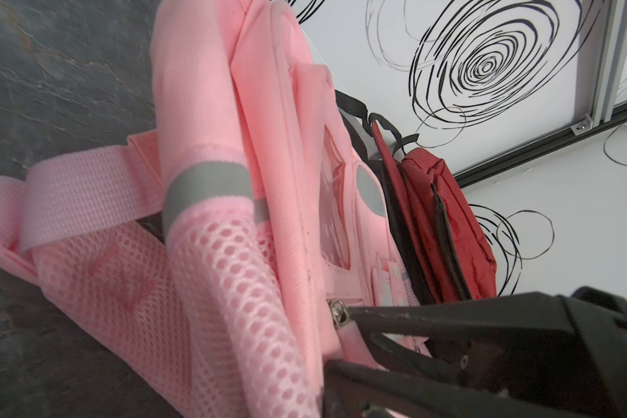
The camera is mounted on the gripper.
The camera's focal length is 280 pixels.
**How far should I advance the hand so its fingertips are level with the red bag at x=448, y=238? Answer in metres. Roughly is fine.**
0.26

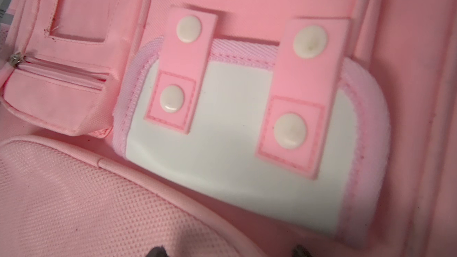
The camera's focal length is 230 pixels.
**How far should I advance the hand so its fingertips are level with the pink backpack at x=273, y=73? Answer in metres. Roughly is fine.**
0.03

